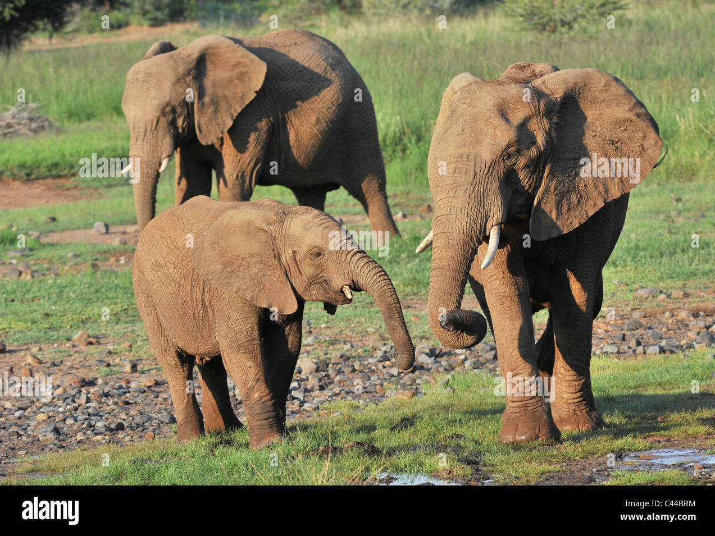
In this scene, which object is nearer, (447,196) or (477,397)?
(447,196)

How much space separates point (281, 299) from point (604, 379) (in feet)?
11.0

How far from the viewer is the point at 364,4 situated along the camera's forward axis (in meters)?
35.5

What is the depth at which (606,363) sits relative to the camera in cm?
969

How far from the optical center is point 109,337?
11152mm

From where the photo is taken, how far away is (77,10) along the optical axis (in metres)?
44.0

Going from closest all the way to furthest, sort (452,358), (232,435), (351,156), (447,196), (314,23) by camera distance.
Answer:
(447,196) → (232,435) → (452,358) → (351,156) → (314,23)

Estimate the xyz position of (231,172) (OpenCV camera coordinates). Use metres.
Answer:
(-1.32, -1.00, 11.79)

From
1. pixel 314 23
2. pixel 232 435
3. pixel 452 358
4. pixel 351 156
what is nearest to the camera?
pixel 232 435

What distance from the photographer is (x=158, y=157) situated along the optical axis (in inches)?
443

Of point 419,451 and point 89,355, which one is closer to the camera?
point 419,451

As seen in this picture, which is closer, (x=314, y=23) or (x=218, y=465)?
(x=218, y=465)

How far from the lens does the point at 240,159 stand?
11853 millimetres

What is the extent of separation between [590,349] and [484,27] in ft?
63.0

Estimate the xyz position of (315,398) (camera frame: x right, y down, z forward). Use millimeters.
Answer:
(-337, 1061, 9102)

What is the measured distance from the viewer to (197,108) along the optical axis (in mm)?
11526

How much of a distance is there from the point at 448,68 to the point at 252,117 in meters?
9.40

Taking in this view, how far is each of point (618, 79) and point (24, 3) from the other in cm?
2815

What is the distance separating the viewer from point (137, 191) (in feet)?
37.2

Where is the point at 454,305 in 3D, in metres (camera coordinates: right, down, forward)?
(0.54, 0.21, 6.27)

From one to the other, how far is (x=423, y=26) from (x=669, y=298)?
1488 centimetres

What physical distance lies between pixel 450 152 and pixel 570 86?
1.00 m

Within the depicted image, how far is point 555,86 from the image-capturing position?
694 cm
